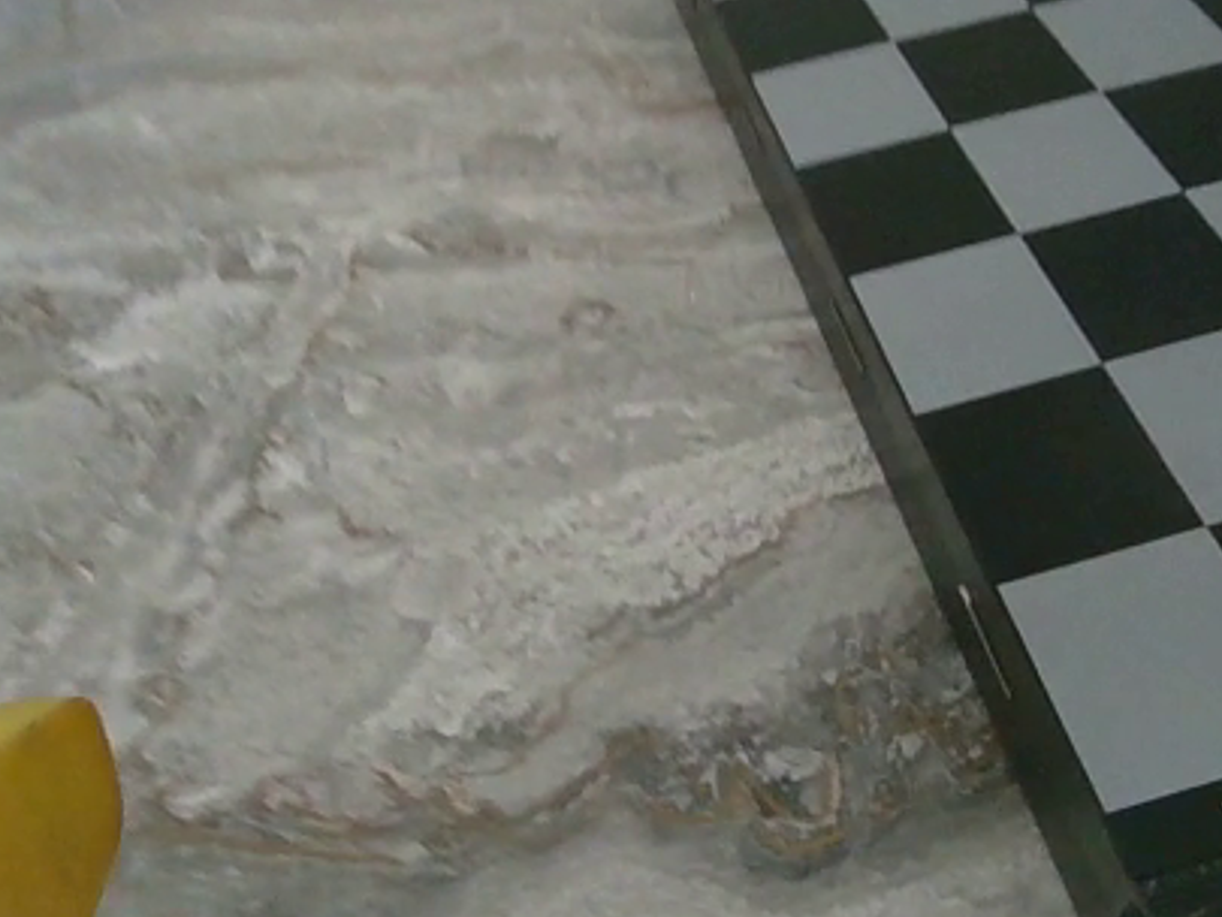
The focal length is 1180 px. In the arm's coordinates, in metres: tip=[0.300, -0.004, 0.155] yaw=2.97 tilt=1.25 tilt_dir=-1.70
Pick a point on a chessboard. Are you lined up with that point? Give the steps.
Chessboard: at (1160, 185)
Spot straight below the gripper: below the picture
Error right in the picture: about 0.096 m
Error up in the picture: about 0.167 m
Picture right, in the arm's axes = (cos(yaw), sin(yaw)) = (cos(2.97), sin(2.97)) = (-0.985, 0.171)
Picture up, in the arm's axes = (-sin(yaw), cos(yaw)) = (-0.171, -0.985)
Move = error right * picture right + error up * picture up = 0.096 * (-0.985, 0.171) + 0.167 * (-0.171, -0.985) = (-0.123, -0.148) m
Target = tip + move = (0.300, -0.004) + (-0.123, -0.148) = (0.177, -0.152) m
Length of the move = sqrt((-0.123)^2 + (-0.148)^2) = 0.192 m
Lined up (within 0.02 m)? 0.192 >= 0.02, so no
